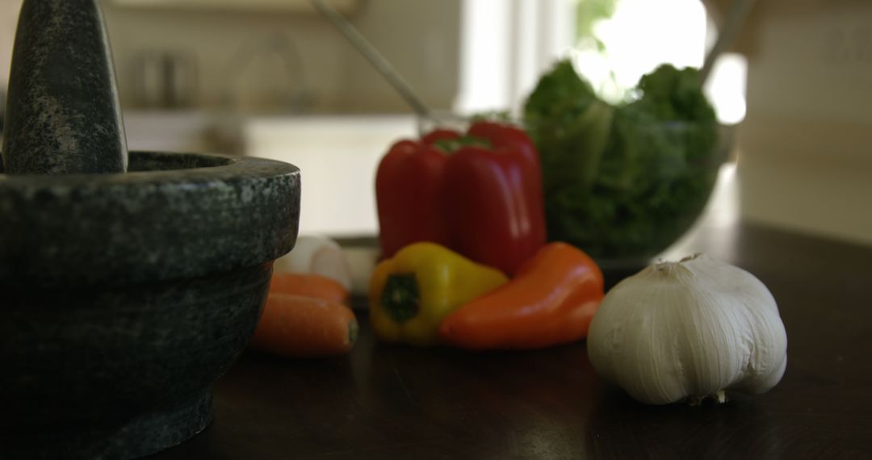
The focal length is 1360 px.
i wonder if the red bell pepper at (465, 194) is wider than 40 millimeters
True or false?
Answer: True
Determine whether the garlic bulb at (689, 332) is narrower than 110 millimeters. True or false?
Answer: True
What's the actual width across the yellow bell pepper at (424, 291)? Roughly is fine.
Answer: About 47 millimeters
Need the orange pepper at (532, 305)'s length. Roughly is fine.
Answer: About 79 millimeters
